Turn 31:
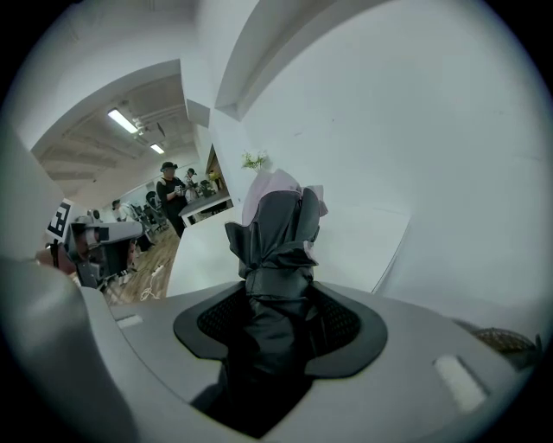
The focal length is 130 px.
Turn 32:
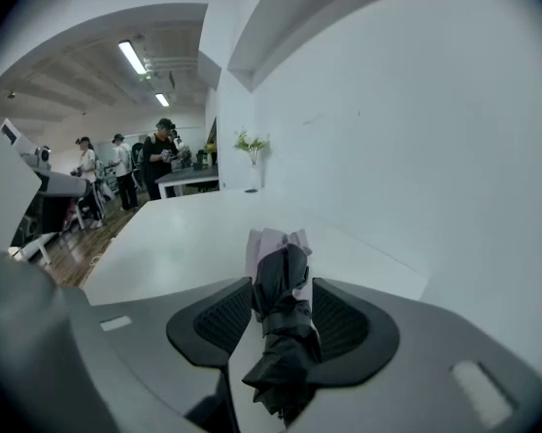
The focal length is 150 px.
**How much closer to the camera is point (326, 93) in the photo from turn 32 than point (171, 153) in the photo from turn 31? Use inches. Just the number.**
143.6

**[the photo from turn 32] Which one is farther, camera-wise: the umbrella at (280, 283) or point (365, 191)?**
point (365, 191)

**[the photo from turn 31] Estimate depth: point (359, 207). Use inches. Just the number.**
15.1

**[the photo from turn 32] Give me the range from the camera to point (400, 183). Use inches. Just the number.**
7.9

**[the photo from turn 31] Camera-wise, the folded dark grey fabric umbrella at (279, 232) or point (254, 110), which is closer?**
folded dark grey fabric umbrella at (279, 232)

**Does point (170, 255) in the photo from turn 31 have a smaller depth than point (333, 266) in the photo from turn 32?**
No

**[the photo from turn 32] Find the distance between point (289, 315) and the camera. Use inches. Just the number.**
4.9

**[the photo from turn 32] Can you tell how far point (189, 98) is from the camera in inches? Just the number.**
151.3

